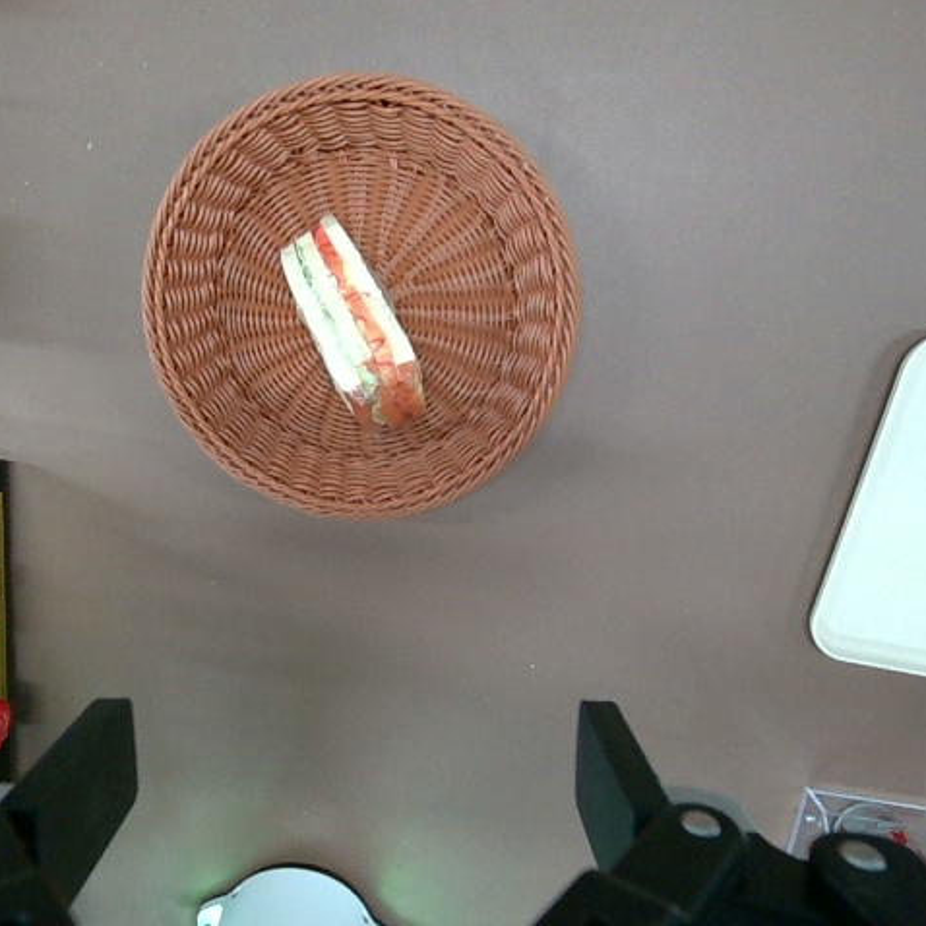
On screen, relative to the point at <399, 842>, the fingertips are higher.
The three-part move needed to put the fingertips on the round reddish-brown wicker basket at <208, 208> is 12.9 cm left, 17.1 cm up and 38.4 cm forward.
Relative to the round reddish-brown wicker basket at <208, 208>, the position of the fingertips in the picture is lower.
